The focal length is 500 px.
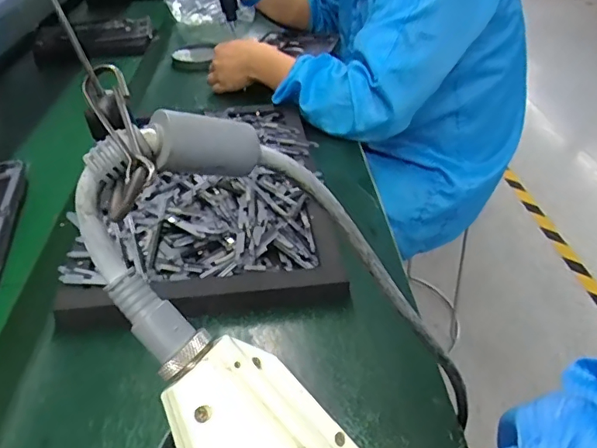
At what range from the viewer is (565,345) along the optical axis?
134.8cm

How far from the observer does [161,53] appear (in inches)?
41.34

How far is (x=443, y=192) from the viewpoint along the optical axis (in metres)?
0.865

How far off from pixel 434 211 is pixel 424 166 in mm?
82

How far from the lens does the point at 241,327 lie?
0.465 meters

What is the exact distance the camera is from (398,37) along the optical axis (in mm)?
683

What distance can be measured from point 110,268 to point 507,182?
185.1cm

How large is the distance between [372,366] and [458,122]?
0.556 meters

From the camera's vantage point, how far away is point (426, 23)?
2.254 feet

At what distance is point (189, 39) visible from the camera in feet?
4.109

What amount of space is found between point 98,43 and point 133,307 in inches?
45.21

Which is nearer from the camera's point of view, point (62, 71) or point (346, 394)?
point (346, 394)

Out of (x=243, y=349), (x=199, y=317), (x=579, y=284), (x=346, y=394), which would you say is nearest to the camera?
(x=243, y=349)

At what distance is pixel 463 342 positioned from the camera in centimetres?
129.3

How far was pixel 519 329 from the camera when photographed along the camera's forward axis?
140.4cm

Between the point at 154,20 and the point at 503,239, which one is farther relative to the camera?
the point at 503,239

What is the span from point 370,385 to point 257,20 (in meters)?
1.013

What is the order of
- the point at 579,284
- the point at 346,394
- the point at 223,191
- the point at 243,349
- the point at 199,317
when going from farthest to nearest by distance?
the point at 579,284, the point at 223,191, the point at 199,317, the point at 346,394, the point at 243,349

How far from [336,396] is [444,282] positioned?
1.186 m

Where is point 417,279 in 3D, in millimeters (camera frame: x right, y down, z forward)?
(358, 167, 1512)

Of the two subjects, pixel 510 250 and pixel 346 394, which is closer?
pixel 346 394

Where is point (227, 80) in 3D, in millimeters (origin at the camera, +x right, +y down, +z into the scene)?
(-120, -243, 853)

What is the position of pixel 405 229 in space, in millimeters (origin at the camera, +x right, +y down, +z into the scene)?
(192, 9, 900)
